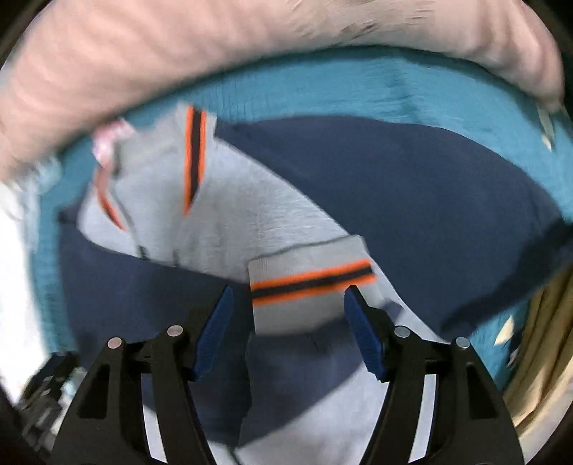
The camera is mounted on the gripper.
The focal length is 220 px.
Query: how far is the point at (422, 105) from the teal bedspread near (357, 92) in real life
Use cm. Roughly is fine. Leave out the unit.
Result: 7
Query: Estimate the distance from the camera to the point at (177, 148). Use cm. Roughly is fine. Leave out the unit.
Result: 17
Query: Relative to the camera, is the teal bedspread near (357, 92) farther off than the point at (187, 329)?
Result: Yes.
